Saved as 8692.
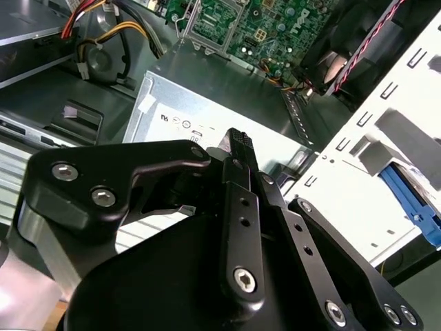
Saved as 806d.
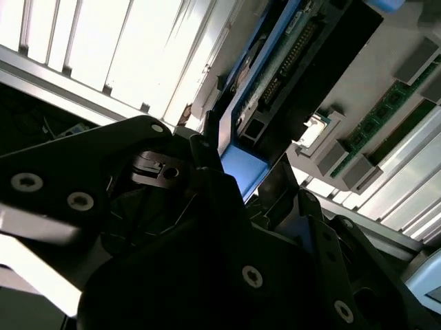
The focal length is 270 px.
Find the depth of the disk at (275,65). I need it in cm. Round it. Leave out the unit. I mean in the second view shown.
11

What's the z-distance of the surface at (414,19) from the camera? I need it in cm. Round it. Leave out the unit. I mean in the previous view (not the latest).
16

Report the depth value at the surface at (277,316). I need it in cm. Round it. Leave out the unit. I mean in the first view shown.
7

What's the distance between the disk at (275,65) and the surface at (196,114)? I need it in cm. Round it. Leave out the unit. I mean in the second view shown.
16

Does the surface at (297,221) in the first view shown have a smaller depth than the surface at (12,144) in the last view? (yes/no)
yes

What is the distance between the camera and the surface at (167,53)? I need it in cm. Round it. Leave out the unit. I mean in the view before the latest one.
23

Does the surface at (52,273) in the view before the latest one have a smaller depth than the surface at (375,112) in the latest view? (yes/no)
yes

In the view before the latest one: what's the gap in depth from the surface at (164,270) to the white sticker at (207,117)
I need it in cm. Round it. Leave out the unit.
14

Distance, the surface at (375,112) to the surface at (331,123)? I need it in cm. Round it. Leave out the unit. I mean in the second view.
4

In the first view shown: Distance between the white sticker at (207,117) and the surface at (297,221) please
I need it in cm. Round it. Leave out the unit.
13

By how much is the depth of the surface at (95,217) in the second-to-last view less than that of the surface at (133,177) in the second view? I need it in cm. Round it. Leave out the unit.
3

